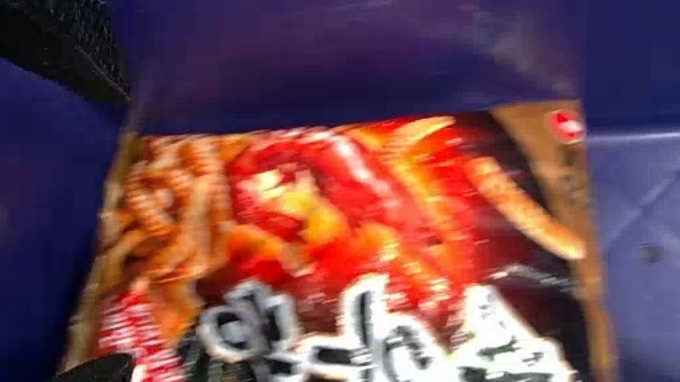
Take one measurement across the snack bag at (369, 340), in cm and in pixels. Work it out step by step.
Real span ≈ 19.5 cm
Edge pixels: (67, 364), (606, 322)
Span in pixels = √((606 − 67)² + (364 − 322)²) = 541 px
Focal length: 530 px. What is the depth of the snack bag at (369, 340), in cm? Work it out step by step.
Depth = focal length × real span ÷ span in pixels = 530 × 19.5 ÷ 541 = 19.1 cm
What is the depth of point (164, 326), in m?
0.195
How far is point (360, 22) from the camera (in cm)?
18.4
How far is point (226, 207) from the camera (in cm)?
20.3
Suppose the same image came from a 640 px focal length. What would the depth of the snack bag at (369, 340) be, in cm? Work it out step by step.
Depth = focal length × real span ÷ span in pixels = 640 × 19.5 ÷ 541 = 23.1 cm
